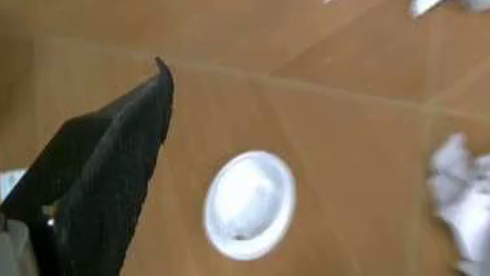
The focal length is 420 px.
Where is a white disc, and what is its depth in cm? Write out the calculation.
Location: (248, 204)
Edge pixels: (204, 205), (294, 205)
Apparent size = 294 − 204 = 90 px
Physical size ≈ 9.4 cm
Depth = focal length × physical size ÷ apparent size = 420 × 9.4 ÷ 90 = 43.9 cm
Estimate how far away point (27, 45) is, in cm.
64.7
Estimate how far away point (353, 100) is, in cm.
48.9
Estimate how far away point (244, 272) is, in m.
0.407
